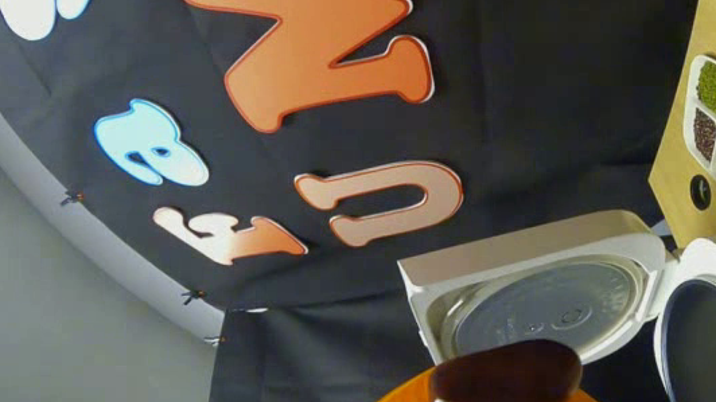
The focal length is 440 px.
Along the camera's viewing axis, the surface at [124, 317] is 60.3 inches out.
From where the picture was taken, the surface at [246, 6] is about 20.4 inches away.
Of the pair the surface at [198, 395] and the surface at [704, 129], the one farther out is the surface at [198, 395].
Depth-wise, of the surface at [170, 196] and the surface at [373, 149], the nearer is the surface at [373, 149].
Going straight from the surface at [704, 129] to the surface at [198, 395] covers 86.3 inches.
